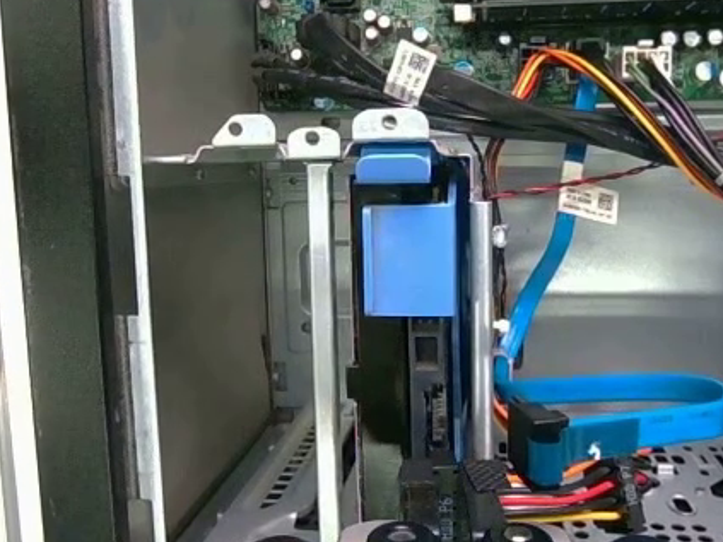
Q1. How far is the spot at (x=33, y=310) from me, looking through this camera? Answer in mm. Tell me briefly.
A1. The spot at (x=33, y=310) sits about 157 millimetres away.

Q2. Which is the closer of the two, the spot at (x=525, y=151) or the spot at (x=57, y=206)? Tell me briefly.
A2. The spot at (x=57, y=206) sits closer.

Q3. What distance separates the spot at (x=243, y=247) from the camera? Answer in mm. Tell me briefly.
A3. Maybe 291 millimetres.

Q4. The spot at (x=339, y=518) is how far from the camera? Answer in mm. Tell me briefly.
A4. Estimated at 175 millimetres.

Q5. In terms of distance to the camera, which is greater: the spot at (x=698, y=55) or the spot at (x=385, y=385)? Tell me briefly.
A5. The spot at (x=698, y=55), I'd say.

